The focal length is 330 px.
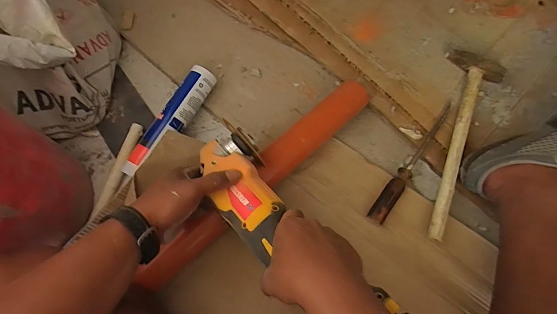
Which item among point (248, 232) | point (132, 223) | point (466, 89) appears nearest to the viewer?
point (132, 223)

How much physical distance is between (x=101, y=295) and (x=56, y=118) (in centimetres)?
39.8

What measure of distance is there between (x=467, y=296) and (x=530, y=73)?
0.40 meters

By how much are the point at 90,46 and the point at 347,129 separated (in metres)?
0.47

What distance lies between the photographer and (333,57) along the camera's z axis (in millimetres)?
598

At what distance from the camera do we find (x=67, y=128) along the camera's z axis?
58.3cm

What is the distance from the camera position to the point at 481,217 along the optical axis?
1.775 ft

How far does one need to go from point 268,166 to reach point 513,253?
0.35 m

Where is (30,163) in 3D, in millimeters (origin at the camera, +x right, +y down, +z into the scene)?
(-307, 9, 412)

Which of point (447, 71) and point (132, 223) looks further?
point (447, 71)

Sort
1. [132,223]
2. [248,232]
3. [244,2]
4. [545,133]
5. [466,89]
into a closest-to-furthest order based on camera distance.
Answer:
[132,223] → [248,232] → [545,133] → [466,89] → [244,2]

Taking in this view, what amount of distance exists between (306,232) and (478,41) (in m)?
0.50

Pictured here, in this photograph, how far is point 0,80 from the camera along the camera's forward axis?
50.2 centimetres

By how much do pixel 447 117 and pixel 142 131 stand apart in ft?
1.71

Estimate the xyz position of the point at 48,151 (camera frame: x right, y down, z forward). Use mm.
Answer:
(-316, -7, 458)

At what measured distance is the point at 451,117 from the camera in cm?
55.3

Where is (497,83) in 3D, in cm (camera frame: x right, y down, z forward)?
(36.8, -12.4, 56.1)

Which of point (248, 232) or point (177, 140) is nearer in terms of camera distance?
point (248, 232)

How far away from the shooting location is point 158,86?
635 mm

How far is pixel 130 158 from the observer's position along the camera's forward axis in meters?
0.55

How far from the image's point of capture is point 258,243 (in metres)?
0.39

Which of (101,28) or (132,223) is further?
(101,28)

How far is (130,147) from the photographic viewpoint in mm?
571
